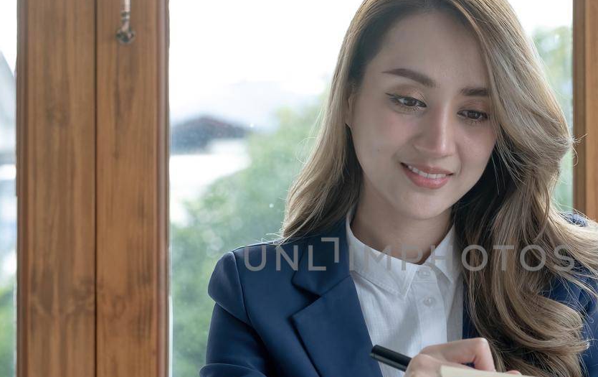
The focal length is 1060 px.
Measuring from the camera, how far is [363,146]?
1.63 meters

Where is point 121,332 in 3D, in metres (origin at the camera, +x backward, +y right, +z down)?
(-2.25, -0.37, 0.30)

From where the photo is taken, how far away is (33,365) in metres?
2.26

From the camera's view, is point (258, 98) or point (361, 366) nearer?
point (361, 366)

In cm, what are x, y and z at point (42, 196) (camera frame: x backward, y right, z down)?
(-230, -54, 2)

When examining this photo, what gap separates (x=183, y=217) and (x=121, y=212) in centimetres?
13

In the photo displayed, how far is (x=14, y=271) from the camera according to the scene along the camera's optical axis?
2.33 metres

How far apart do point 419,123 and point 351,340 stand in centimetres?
34

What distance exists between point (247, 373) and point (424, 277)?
33 cm

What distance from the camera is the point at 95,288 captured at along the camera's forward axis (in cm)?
226

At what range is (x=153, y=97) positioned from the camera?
2.30 m

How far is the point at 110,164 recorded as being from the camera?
229cm

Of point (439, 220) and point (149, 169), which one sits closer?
point (439, 220)

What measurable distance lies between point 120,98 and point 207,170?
0.77 feet

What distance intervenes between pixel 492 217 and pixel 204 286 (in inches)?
33.2

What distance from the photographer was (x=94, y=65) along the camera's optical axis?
2.31m

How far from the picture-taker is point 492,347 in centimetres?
150

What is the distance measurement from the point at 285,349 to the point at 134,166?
3.03 ft

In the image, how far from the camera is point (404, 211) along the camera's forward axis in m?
1.59

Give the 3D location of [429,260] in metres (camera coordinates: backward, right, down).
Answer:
(-1.62, 0.20, 0.11)

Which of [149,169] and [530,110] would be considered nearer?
[530,110]
